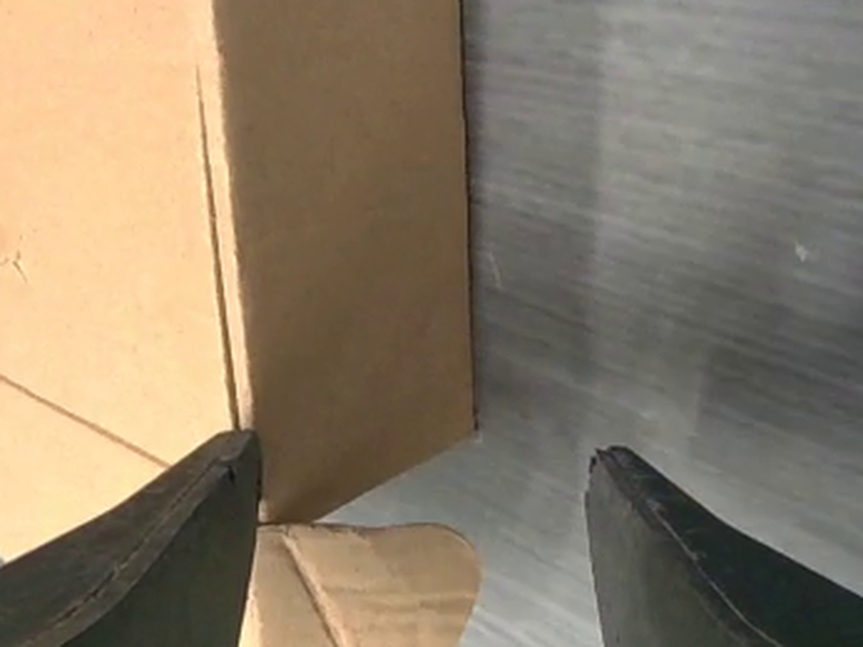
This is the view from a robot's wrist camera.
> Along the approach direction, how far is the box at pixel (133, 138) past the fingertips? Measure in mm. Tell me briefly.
Around 40 millimeters to go.
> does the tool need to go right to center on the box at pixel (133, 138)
No.
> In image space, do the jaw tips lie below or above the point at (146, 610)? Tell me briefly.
In the 2D image, the jaw tips are above the point at (146, 610).
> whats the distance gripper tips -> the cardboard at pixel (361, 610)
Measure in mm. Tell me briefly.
Something like 28 millimeters.
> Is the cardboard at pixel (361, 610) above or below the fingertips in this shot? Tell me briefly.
The cardboard at pixel (361, 610) appears below the fingertips in the shot.
